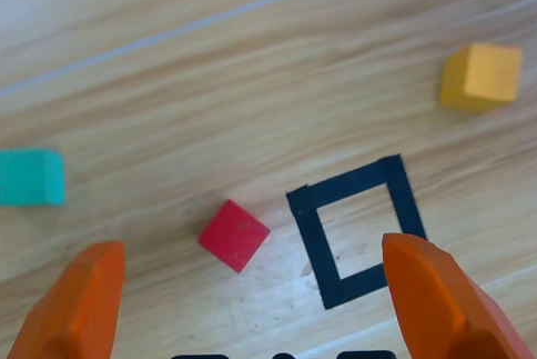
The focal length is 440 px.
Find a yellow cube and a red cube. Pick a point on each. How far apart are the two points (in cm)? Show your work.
Yellow cube: at (480, 76), depth ≈ 32.5 cm
Red cube: at (234, 236), depth ≈ 32.0 cm
Gap in the image plane ≈ 22.1 cm
Depth gap = 32.5 - 32.0 = 0.5 cm
Distance = sqrt(gap in the image plane^2 + depth gap^2) = sqrt(22.1^2 + 0.5^2) = 22.1 cm
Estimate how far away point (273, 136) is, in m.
0.359
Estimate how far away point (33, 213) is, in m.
0.353
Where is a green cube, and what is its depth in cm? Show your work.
Location: (27, 178)
Opposite edges: (27, 149), (27, 206)
Span in the image = 206 - 149 = 57 px
True span ≈ 4.1 cm
Distance = focal length * true span / span in the image = 440 * 4.1 / 57 = 31.6 cm
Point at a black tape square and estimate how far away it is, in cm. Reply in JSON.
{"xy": [387, 170], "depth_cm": 36.4}
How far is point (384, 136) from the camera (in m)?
0.363
